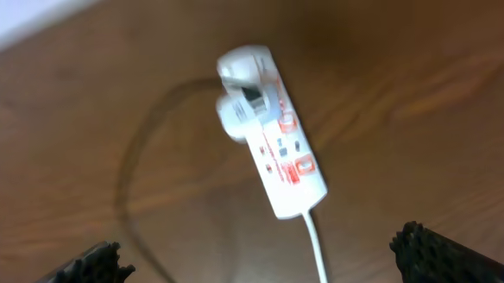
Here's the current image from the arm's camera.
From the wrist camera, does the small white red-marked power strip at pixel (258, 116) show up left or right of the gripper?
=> right
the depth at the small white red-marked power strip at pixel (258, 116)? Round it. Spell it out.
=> thirty-one centimetres
